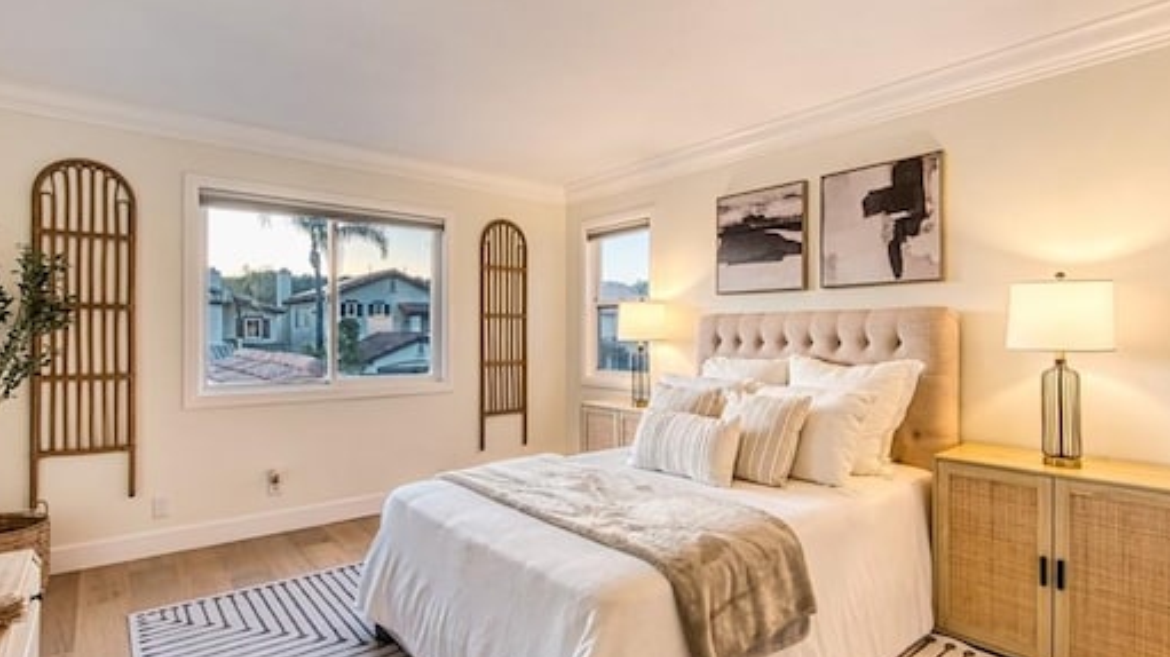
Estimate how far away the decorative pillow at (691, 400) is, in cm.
305.5
